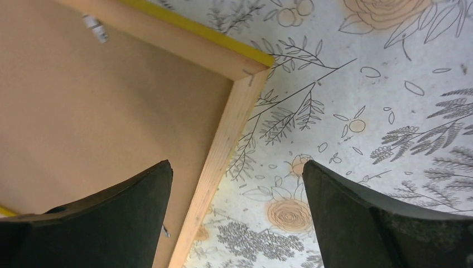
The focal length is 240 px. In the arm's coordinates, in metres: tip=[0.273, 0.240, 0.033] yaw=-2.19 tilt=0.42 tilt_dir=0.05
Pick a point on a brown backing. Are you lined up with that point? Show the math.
Brown backing: pixel (112, 107)
Going straight down, the gripper lands at: (249, 140)
Gap right in the picture ~ -0.103 m
Gap up in the picture ~ 0.019 m
Picture right, in the arm's axes = (cos(yaw), sin(yaw)) = (cos(-2.19), sin(-2.19)) = (-0.580, -0.814)
Picture up, in the arm's axes = (-sin(yaw), cos(yaw)) = (0.814, -0.580)
Move = gap right * picture right + gap up * picture up = -0.103 * (-0.580, -0.814) + 0.019 * (0.814, -0.580) = (0.075, 0.073) m
Target = tip + move = (0.273, 0.240) + (0.075, 0.073) = (0.348, 0.313) m
Distance to move = sqrt(0.075**2 + 0.073**2) = 0.105 m
Lined up (within 0.02 m)? 0.105 >= 0.02, so no
